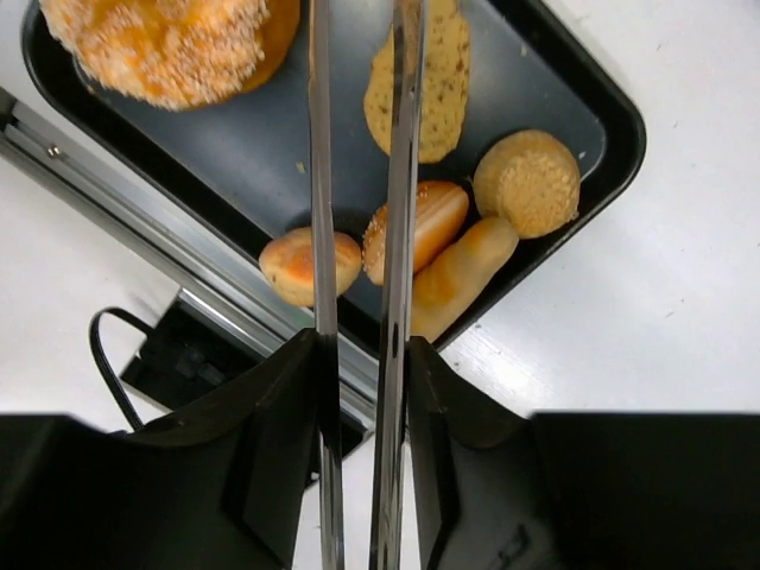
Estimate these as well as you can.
Prompt: Does the round roll at (529, 181) lie on the left-hand or right-hand side of the gripper?
Response: Right

Prompt: how far is the metal rail at (120, 178) off the gripper centerline, left or right, in centimetres?
Response: 19 cm left

Prompt: Which way must you shift to be aligned with the large seeded bun at (179, 40): left or right?
Response: Left

Prompt: The oval roll at (434, 214) within 7 cm of the fingers' ends? (yes/no)
Response: No

Prompt: how much further does the gripper need to advance to be level with the round roll at (529, 181)
I need it in centimetres.
Response: 14 cm

